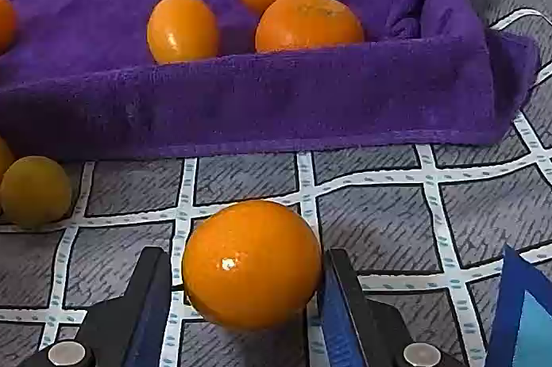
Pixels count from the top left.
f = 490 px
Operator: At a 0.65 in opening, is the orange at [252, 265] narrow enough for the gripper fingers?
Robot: no
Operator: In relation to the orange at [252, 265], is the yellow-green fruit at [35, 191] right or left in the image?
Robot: left
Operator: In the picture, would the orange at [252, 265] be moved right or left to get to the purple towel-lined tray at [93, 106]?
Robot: left
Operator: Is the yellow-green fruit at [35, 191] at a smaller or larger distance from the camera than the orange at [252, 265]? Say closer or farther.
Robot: farther
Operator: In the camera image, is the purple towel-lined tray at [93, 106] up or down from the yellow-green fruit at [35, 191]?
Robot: up
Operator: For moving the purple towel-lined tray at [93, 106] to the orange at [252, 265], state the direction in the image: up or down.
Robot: down
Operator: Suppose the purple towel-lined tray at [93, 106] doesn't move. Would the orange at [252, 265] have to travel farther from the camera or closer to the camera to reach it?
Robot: farther
